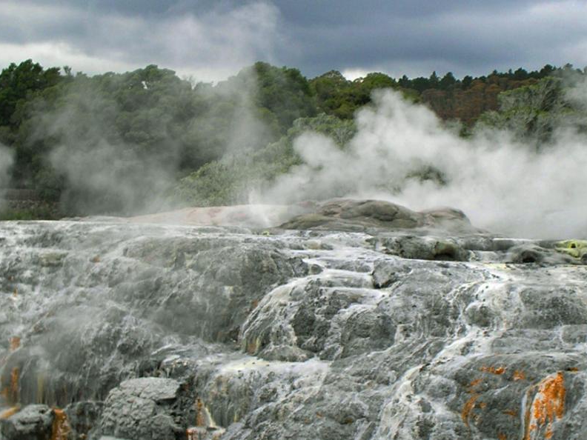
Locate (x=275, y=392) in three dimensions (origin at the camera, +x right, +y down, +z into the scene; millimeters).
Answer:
(-183, 1725, 9538)

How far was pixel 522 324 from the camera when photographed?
10419 millimetres

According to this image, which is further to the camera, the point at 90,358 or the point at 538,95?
the point at 538,95

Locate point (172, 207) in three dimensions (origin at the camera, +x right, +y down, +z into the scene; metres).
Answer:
(-4.13, -0.44, 32.40)

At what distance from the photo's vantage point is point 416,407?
8445 mm

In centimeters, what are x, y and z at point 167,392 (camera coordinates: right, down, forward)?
(-134, 184, 1009)

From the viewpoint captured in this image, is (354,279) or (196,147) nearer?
(354,279)

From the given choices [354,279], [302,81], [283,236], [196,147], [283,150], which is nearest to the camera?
[354,279]

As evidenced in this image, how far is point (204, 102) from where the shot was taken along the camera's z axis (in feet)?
124

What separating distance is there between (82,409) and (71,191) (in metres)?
27.1

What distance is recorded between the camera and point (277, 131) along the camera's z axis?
36.5 meters

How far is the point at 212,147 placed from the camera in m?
35.8

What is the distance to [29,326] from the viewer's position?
13.2 metres

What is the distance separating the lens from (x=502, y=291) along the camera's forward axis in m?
11.0

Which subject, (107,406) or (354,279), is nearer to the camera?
(107,406)

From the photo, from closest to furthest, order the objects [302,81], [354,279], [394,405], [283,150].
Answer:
1. [394,405]
2. [354,279]
3. [283,150]
4. [302,81]

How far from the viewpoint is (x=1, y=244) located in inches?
638

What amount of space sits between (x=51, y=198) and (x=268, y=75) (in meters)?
10.5

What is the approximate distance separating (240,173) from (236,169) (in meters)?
0.46

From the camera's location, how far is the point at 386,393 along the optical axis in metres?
8.92

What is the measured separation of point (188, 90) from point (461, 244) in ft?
82.0

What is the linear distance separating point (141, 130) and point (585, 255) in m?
24.7

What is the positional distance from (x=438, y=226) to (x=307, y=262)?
668cm
